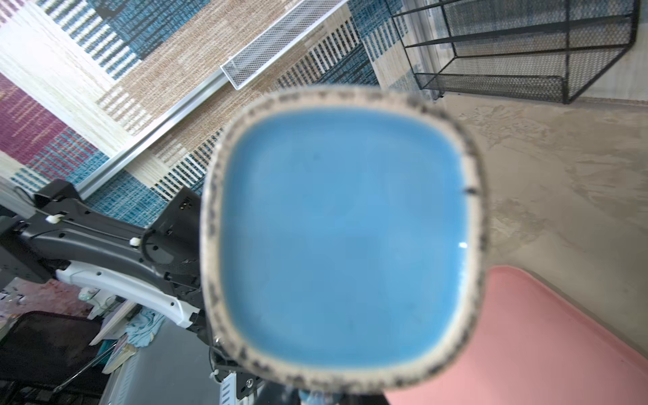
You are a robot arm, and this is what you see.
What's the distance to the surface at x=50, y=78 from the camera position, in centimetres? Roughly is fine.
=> 46 centimetres
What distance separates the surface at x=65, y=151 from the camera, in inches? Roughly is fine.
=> 20 inches
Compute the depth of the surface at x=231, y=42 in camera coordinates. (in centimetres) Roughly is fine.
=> 53 centimetres
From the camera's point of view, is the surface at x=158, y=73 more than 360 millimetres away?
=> Yes
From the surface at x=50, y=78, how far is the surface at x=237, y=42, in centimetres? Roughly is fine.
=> 37 centimetres
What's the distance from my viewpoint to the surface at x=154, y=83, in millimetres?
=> 514 millimetres
